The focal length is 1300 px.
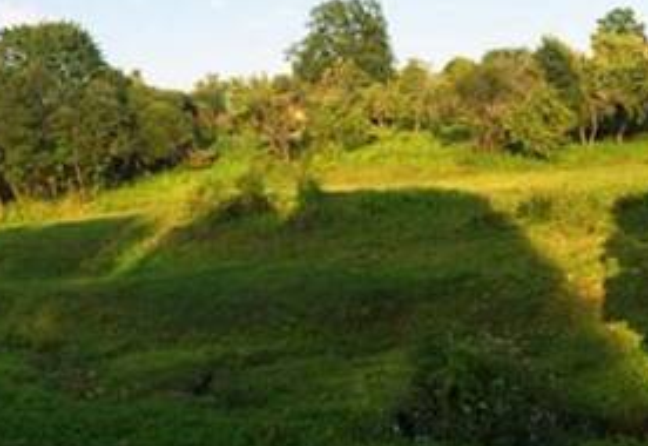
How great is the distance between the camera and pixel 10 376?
20.9 meters

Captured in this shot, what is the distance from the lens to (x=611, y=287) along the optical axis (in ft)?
72.0

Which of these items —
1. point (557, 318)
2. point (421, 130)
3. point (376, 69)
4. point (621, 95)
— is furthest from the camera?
point (376, 69)

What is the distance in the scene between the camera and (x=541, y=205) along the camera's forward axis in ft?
97.0

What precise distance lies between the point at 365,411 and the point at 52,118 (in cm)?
3433

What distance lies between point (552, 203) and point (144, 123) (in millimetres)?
24179

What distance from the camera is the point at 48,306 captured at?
26747mm

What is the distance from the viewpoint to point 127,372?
69.1 feet

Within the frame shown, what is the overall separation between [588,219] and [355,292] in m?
7.21

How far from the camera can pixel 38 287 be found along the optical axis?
29.4 meters

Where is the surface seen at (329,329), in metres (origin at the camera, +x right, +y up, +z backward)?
(0.11, -1.84, -22.56)

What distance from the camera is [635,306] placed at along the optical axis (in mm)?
20923

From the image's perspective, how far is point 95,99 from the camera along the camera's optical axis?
4936cm

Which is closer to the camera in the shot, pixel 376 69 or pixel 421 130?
pixel 421 130

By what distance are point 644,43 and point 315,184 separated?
60.2ft

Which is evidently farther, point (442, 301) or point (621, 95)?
point (621, 95)

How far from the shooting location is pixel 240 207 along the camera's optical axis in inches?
1326

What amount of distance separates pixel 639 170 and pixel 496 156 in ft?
25.1

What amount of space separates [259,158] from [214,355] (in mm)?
30738

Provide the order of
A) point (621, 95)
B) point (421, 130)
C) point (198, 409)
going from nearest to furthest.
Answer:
point (198, 409) < point (621, 95) < point (421, 130)

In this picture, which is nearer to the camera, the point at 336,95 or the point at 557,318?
the point at 557,318

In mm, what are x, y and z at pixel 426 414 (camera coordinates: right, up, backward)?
(1234, -2302, -15718)

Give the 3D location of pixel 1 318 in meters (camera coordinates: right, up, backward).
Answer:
(-6.59, -1.94, -27.16)
